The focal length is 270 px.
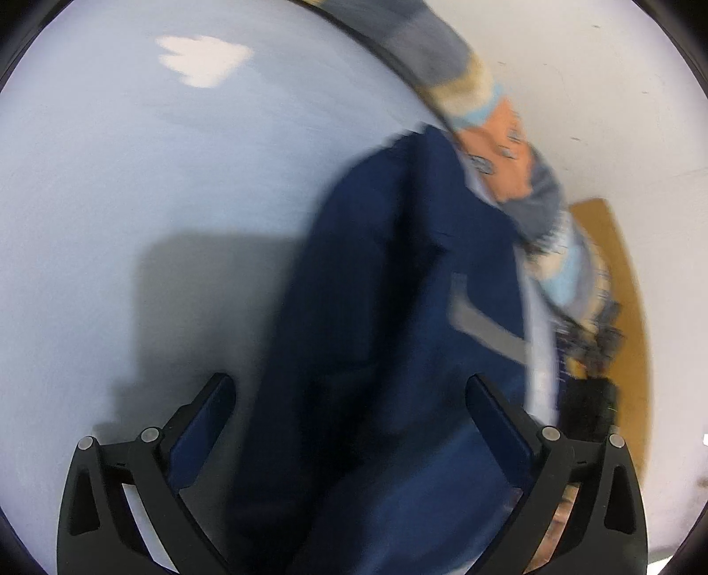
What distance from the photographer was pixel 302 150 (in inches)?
6.43

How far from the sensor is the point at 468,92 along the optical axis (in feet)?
1.00

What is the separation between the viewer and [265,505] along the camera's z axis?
0.09m

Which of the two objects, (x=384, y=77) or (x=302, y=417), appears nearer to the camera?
(x=302, y=417)

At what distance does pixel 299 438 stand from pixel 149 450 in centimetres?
6.6

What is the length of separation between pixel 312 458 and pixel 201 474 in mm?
51

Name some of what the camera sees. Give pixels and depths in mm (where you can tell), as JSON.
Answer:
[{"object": "patchwork blanket roll", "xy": [509, 146], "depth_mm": 376}, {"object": "wooden floor strip", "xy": [629, 310]}]

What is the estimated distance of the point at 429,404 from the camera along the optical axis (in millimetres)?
116

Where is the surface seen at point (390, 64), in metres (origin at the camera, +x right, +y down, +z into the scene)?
(0.062, -0.364, 0.307)

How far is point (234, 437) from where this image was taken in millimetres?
100

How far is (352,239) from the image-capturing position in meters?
0.14

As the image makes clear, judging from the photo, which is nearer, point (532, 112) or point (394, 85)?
point (394, 85)

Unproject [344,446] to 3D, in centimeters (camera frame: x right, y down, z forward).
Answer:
(-0.3, 6.7, 10.9)

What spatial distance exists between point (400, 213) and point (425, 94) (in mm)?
349

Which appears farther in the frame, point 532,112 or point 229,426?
point 532,112

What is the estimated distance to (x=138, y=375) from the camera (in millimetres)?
80

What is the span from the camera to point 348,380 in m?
0.12

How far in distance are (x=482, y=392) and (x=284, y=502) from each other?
97 millimetres
